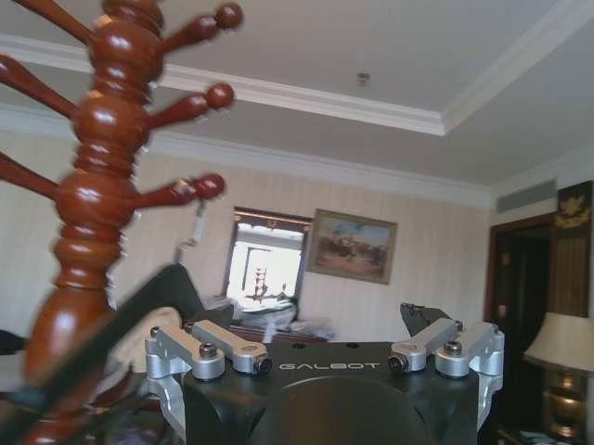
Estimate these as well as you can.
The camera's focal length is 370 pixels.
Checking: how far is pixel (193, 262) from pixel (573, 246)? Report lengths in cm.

Straight line: 306.0 cm.

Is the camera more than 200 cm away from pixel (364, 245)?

yep

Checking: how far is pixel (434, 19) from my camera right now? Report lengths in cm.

It's about 176.6 cm away.

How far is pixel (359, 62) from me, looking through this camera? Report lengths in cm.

I'd estimate 220.5 cm.

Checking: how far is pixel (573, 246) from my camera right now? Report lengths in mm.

It's 2593 mm away.

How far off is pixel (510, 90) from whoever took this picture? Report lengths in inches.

Roughly 80.3 in from the viewpoint.

